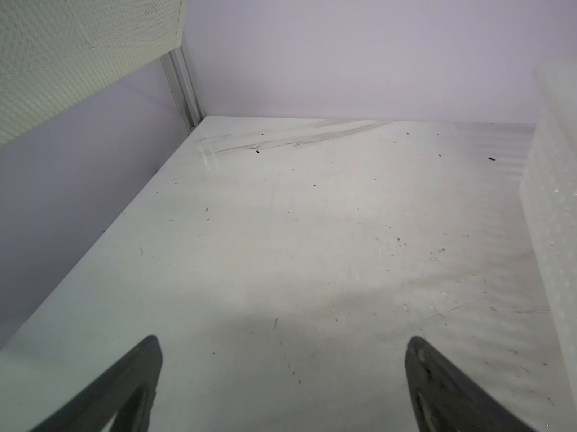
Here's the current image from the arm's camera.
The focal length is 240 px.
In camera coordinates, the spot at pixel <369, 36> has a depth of 34 cm.
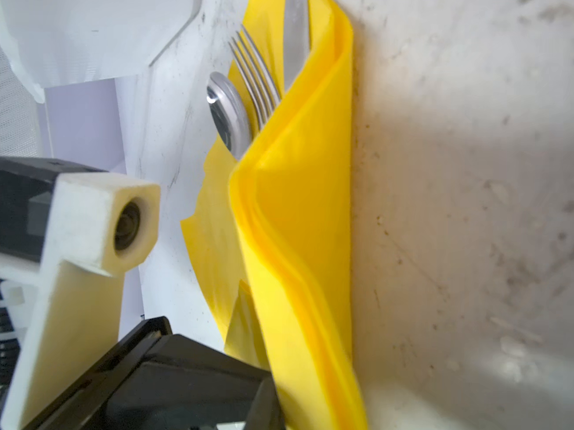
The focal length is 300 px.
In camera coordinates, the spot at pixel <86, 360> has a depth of 12 cm.
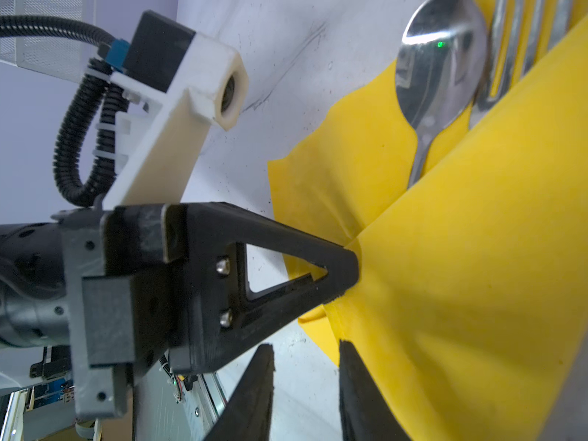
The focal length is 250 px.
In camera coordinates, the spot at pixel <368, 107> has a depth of 13 cm.
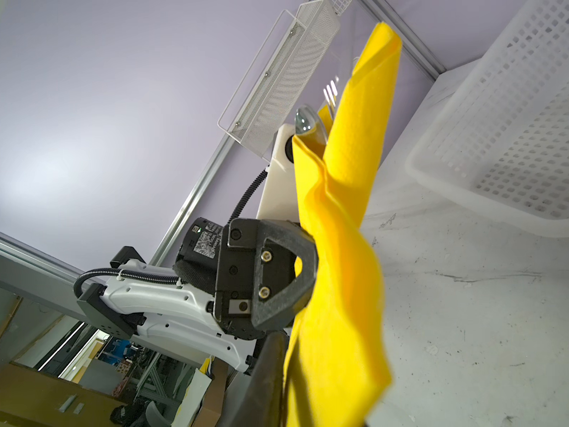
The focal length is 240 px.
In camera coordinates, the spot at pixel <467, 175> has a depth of 38 cm.
